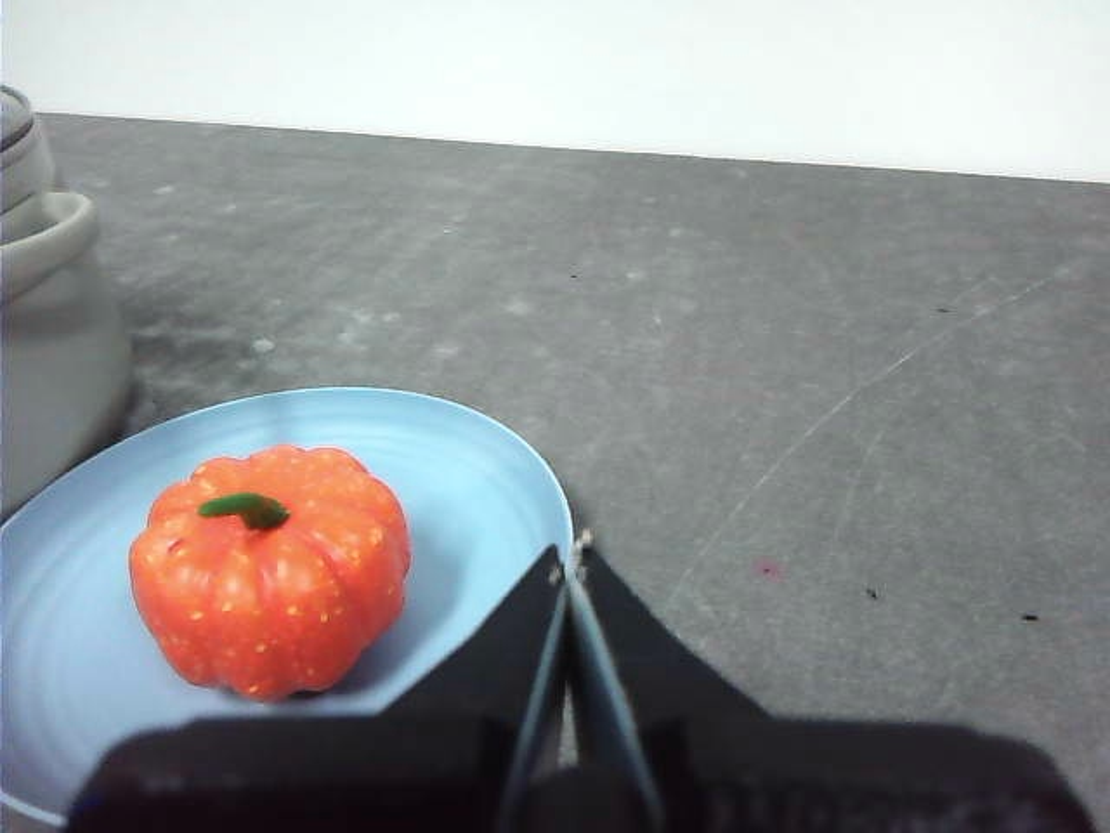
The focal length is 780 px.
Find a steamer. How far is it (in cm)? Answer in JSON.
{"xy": [51, 332], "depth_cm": 28.1}
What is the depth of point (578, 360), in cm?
42.1
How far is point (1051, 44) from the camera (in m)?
0.623
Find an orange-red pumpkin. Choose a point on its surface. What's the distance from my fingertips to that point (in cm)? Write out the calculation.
Where the fingertips would meet: pixel (568, 564), depth: about 13.4 cm
Orange-red pumpkin: pixel (269, 566), depth: about 22.0 cm
Ahead = object depth - fingertip depth = 22.0 - 13.4 = 8.6 cm
Right of the fingertips: about -8.4 cm
Down from the fingertips: about 1.7 cm
Straight-line distance = sqrt(ahead^2 + right^2 + down^2) = sqrt(8.6^2 + (-8.4)^2 + 1.7^2) = 12.1 cm
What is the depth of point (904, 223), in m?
0.587
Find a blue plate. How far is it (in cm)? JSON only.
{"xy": [455, 471], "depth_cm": 33.0}
